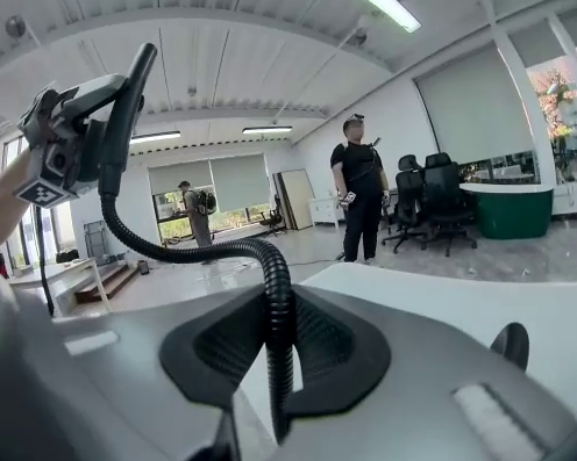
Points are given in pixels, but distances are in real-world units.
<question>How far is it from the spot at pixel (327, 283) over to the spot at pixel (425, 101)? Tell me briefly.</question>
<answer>3.17 meters</answer>
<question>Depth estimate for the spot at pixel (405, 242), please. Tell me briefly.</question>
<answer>The camera is 2.18 meters from the spot at pixel (405, 242).</answer>
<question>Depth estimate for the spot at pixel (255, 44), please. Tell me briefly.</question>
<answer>1.27 meters or so.</answer>
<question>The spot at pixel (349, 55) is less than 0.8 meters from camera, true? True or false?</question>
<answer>false</answer>
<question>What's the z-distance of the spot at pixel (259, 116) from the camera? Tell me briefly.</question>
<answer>The depth is 2.77 meters.</answer>
